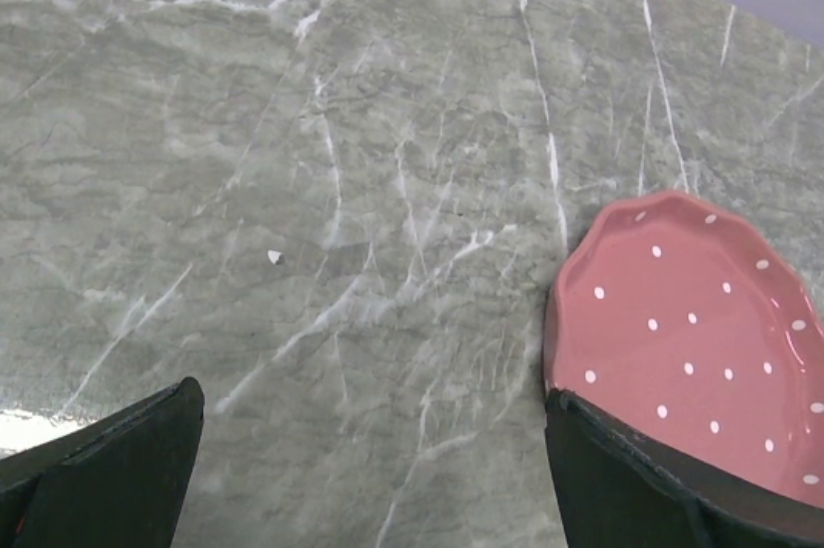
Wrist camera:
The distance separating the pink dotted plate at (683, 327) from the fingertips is 229 millimetres.
